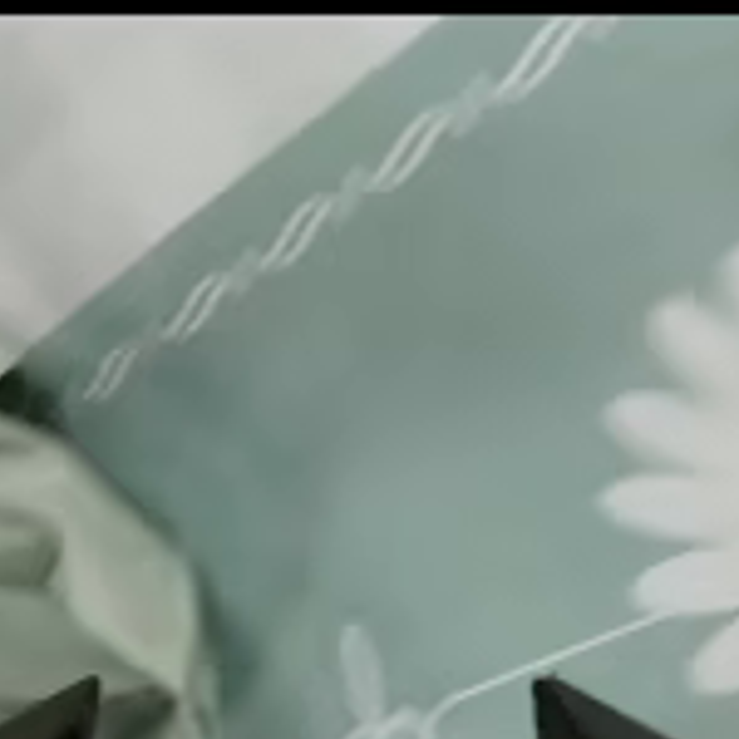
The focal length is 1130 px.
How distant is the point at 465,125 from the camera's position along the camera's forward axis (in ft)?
0.842

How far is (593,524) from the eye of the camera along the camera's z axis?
0.252 metres

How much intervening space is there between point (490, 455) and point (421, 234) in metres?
0.053

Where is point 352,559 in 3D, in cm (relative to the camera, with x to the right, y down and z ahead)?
(-0.4, 4.8, 28.3)

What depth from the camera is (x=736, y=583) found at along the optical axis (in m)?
0.240

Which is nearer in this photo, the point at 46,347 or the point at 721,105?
the point at 721,105

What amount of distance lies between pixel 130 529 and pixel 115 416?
3.2cm

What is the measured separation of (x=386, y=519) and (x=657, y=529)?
0.216ft

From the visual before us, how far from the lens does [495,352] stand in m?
0.259

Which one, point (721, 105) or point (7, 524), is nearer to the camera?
point (721, 105)

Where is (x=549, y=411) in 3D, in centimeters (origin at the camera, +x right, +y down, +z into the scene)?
(4.0, 0.9, 25.5)

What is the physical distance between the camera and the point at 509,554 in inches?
10.34

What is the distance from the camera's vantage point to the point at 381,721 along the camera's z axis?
28.5cm

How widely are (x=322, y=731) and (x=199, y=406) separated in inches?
3.67

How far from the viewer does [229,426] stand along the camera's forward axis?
29.6 cm

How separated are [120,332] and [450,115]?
10.9 centimetres

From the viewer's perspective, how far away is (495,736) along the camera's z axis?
0.269 meters

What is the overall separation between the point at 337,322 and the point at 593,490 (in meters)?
0.073

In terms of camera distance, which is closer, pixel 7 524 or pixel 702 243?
pixel 702 243

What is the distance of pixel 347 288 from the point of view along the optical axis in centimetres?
27.4

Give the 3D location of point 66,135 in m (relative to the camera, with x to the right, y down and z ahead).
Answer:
(-0.081, -0.062, 0.305)
